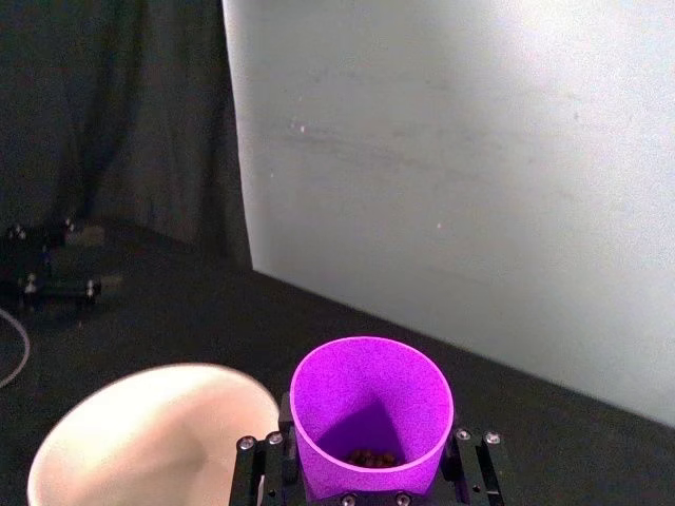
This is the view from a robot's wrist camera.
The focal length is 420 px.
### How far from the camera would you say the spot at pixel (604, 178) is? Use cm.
It's roughly 59.3 centimeters from the lens.

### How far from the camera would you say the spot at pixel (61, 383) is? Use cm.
It's roughly 39.1 centimeters from the lens.

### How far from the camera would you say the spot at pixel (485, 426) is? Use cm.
It's roughly 36.1 centimeters from the lens.

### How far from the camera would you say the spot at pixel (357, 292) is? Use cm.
It's roughly 90.7 centimeters from the lens.

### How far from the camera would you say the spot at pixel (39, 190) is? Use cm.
It's roughly 75.8 centimeters from the lens.

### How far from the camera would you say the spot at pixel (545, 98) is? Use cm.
It's roughly 60.6 centimeters from the lens.

